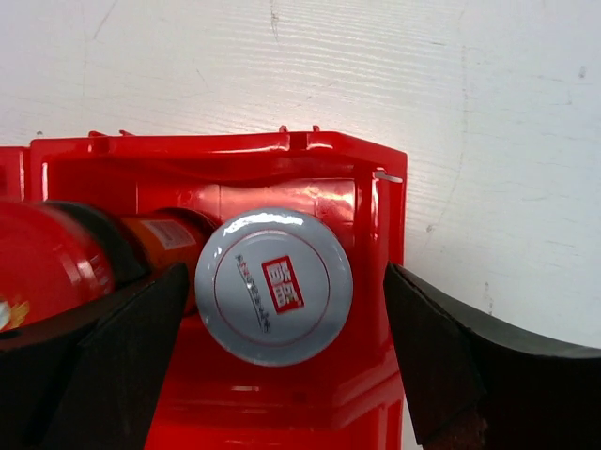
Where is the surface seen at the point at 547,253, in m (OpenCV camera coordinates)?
(0.153, 0.014, 0.226)

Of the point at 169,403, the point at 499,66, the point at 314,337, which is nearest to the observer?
the point at 314,337

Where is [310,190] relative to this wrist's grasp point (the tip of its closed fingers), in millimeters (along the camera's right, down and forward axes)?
(12, -42, 83)

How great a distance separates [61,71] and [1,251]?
0.191 metres

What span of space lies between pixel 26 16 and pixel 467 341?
1.037ft

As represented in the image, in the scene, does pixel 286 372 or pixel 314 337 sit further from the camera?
pixel 286 372

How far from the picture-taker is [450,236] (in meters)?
0.230

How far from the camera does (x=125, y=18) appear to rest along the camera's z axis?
23.6 centimetres

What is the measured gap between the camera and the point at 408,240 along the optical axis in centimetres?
23.2

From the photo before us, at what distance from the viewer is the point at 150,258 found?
5.15 inches

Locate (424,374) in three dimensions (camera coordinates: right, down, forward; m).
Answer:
(0.034, 0.040, 0.101)

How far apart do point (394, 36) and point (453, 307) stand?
19.3 centimetres

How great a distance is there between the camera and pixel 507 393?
60 mm

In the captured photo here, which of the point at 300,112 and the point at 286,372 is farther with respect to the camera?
the point at 300,112

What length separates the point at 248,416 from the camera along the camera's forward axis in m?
0.162

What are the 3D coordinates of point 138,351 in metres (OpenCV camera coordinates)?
(-0.047, 0.035, 0.106)

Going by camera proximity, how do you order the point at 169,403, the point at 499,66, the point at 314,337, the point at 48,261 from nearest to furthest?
the point at 48,261 → the point at 314,337 → the point at 169,403 → the point at 499,66

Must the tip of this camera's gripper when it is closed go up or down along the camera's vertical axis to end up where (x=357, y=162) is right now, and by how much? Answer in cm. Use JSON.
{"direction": "up", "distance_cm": 5.0}

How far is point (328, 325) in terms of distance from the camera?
139 mm

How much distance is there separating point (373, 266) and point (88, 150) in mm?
146

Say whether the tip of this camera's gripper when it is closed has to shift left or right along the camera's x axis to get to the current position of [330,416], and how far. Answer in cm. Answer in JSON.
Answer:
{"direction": "right", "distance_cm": 1.9}

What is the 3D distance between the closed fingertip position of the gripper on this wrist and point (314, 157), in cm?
5.5

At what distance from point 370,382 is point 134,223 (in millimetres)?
130

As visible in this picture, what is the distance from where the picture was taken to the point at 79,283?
4.04 inches

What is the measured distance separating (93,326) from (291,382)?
0.101 m

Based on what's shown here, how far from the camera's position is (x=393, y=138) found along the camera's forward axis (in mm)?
230

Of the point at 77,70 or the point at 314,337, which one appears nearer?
the point at 314,337
